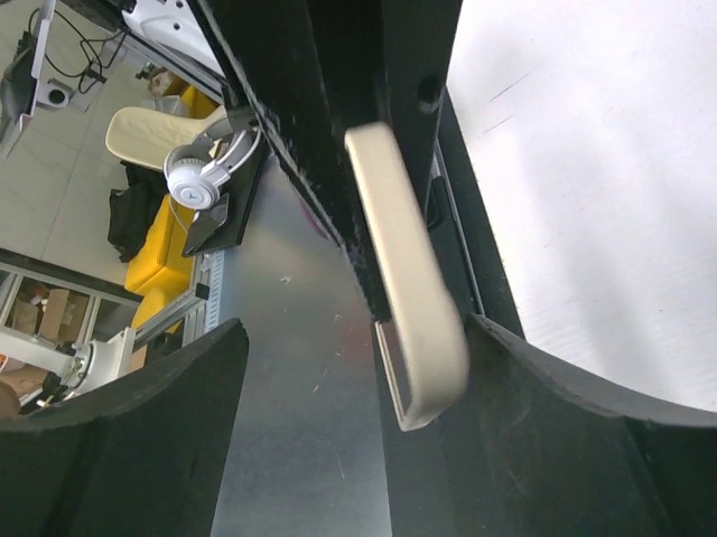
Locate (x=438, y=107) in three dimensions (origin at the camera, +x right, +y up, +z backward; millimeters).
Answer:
(22, 47, -122)

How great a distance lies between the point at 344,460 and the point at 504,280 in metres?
0.25

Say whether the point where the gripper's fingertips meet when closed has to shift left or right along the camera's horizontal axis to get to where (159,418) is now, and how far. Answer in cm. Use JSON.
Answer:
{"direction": "left", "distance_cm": 3.8}

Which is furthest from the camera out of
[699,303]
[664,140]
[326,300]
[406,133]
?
[326,300]

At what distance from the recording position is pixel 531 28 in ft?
1.64

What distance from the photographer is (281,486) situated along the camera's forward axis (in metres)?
0.51

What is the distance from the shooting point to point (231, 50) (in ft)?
0.33

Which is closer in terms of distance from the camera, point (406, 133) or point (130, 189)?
point (406, 133)

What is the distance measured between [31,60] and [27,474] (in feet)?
2.40

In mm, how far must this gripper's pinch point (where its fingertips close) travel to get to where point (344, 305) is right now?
395

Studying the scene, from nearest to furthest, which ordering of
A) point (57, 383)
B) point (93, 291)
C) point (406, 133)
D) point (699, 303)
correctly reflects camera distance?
point (406, 133) < point (699, 303) < point (57, 383) < point (93, 291)

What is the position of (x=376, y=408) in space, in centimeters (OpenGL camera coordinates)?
(1.8, -14.0, -45.3)

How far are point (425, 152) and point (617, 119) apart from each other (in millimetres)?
351

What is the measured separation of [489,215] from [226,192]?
55.9 cm

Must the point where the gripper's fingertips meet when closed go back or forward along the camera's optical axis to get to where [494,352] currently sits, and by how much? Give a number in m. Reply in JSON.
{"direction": "back", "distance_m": 0.032}

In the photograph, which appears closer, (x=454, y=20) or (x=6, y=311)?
(x=454, y=20)

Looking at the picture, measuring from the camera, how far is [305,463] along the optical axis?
496mm

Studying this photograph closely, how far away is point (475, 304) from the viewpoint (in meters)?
0.42

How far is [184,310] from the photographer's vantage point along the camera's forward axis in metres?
0.84

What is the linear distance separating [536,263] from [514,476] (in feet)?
1.05

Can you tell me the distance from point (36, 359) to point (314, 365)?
2.187 ft

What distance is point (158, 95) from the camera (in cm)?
259.9

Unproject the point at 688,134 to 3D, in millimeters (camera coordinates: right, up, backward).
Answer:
(260, 111, -343)

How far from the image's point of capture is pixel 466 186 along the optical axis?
0.48m

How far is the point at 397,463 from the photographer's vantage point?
1.359ft

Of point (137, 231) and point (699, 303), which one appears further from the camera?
point (137, 231)

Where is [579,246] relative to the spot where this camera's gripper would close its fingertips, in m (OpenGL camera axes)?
(0.189, 0.041, -0.222)
